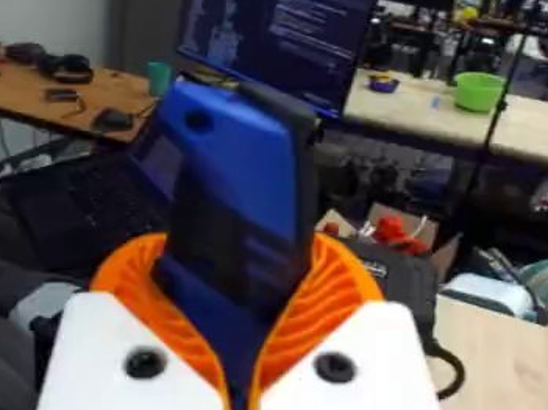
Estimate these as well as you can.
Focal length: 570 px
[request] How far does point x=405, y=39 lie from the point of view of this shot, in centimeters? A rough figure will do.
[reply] Maybe 465 cm.
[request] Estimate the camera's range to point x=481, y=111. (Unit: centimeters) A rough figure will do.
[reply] It's roughly 246 cm from the lens.
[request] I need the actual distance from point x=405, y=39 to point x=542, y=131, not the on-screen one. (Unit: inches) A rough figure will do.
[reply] approx 100 in
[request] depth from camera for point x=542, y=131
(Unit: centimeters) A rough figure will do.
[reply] Depth: 234 cm.
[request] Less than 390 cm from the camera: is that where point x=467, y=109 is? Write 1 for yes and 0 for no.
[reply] 1
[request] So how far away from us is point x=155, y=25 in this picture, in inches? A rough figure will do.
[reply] 125 in from the camera.
